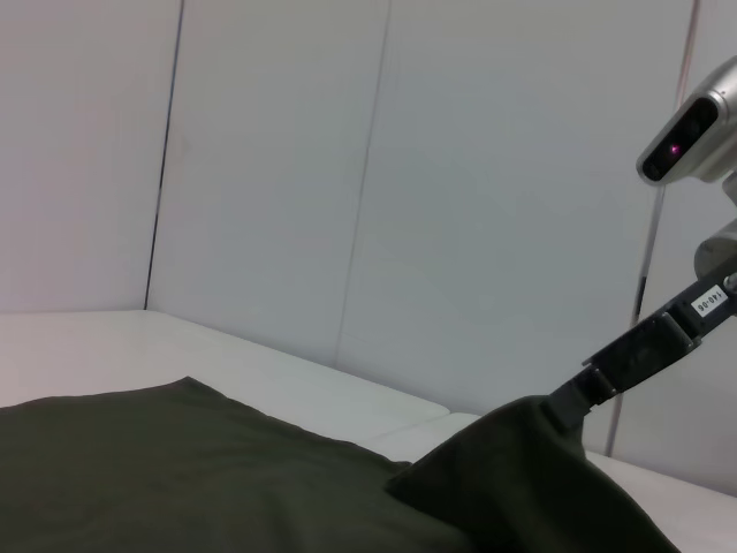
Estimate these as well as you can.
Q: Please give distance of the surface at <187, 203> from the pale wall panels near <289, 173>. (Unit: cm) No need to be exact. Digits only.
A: 21
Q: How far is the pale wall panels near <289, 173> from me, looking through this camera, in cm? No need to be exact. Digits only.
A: 106
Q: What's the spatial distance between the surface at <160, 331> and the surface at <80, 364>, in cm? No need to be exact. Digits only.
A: 25
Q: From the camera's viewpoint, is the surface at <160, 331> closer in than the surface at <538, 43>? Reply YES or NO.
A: NO.
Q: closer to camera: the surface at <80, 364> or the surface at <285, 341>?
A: surface at <80, 364>
